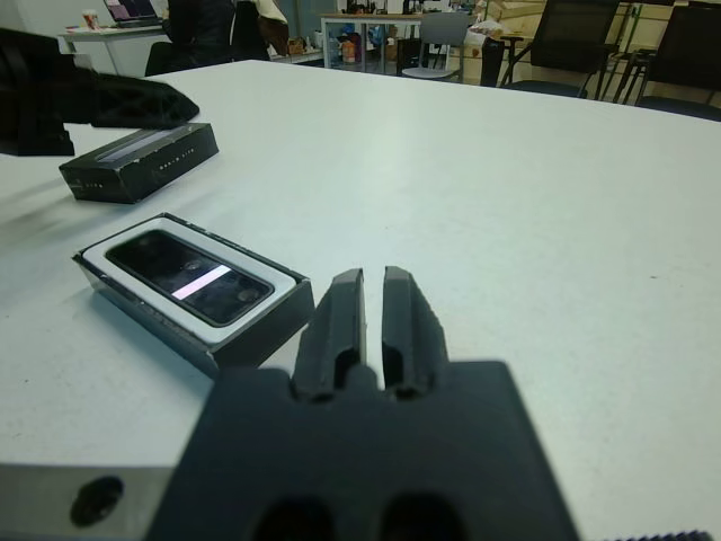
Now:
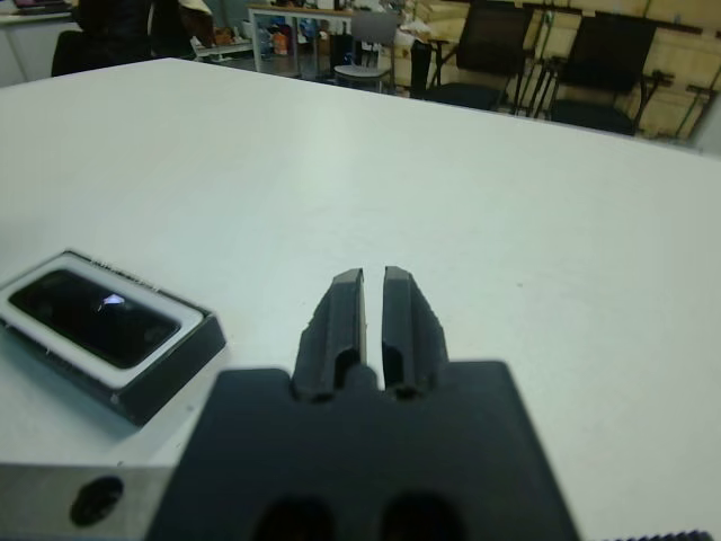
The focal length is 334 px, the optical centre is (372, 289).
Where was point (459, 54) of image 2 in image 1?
[533, 51]
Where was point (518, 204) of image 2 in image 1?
[634, 186]
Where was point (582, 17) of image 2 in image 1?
[674, 7]
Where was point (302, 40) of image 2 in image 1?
[370, 46]
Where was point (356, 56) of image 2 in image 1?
[424, 59]
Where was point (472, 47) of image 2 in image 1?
[548, 43]
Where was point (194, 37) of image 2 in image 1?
[270, 46]
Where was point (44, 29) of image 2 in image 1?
[138, 41]
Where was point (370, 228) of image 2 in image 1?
[460, 207]
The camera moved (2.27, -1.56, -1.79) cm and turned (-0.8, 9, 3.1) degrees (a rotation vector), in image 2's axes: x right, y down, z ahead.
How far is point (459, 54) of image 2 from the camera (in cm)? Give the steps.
Match in image 1: (533, 51)
Lens distortion: small
With the camera's turn undone = (533, 51) rotated by (0.8, -9, -3.1) degrees = (461, 51)
Shift in y = 51 − 54 = -3 px, too small to triangulate
Depth by eye ≈ 230.0 cm
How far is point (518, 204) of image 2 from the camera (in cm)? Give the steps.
Match in image 1: (634, 186)
Lens distortion: small
With the camera's turn undone = (634, 186) rotated by (0.8, -9, -3.1) degrees = (554, 180)
Shift in x = 554 − 518 = 36 px
Pixels from centre = 554 − 372 = 182 px
Depth = (focal length × move right − pixels from centre × move ahead) / shift = (334 × 2.27 − 182 × (-1.79)) / 36 = (758.18 − (-325.78)) / 36 = 1083.96 / 36 = 30.1 cm
